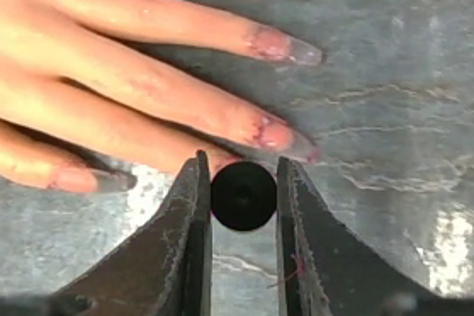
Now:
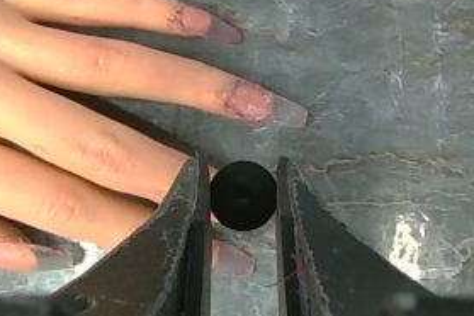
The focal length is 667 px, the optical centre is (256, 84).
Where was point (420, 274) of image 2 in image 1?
[422, 188]
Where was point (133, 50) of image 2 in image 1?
[172, 3]
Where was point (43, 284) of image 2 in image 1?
[103, 206]
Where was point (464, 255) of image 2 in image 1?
[460, 170]
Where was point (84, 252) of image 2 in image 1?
[135, 178]
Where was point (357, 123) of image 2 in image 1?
[365, 60]
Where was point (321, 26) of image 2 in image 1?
out of view
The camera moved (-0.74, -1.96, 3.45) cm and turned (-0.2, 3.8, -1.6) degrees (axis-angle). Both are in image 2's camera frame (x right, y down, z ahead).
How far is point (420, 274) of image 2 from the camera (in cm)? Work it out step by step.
Same point in image 1: (422, 188)
Lens distortion: small
With the camera's turn undone = (422, 188) rotated by (0.2, -3.8, 1.6) degrees = (373, 188)
Parallax in y = 188 - 274 = -86 px
Pixels from centre = 188 - 84 = 104 px
Depth = (focal length × move down - pixels from centre × move ahead) / parallax = (667 × (-1.96) - 104 × 3.45) / (-86) = (-1307.32 - 358.8) / (-86) = -1666.12 / (-86) = 19.4 cm
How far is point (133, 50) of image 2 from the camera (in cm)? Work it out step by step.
Same point in image 1: (172, 3)
Lens distortion: small
With the camera's turn undone = (172, 3) rotated by (0.2, -3.8, 1.6) degrees = (129, -3)
Parallax in y = -3 - 50 = -53 px
Pixels from centre = -3 - 84 = -87 px
Depth = (focal length × move down - pixels from centre × move ahead) / parallax = (667 × (-1.96) - (-87) × 3.45) / (-53) = (-1307.32 - (-300.15)) / (-53) = -1007.17 / (-53) = 19.0 cm
